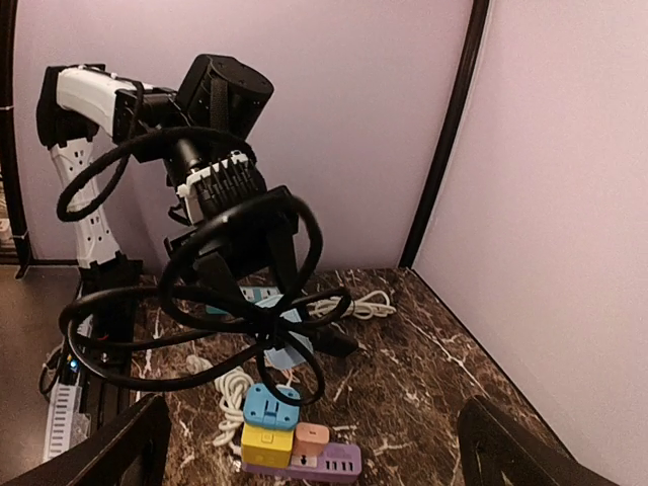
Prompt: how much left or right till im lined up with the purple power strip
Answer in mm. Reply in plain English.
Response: Compared with the fingertips, the purple power strip sits off to the side by 31 mm right.

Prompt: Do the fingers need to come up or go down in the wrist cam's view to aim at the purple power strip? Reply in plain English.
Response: For the fingers to point right at the purple power strip, the wrist-cam view says move down.

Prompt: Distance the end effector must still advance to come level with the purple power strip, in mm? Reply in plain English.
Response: Ignoring sideways offset, the purple power strip is ahead of the fingertips along the approach axis by 167 mm.

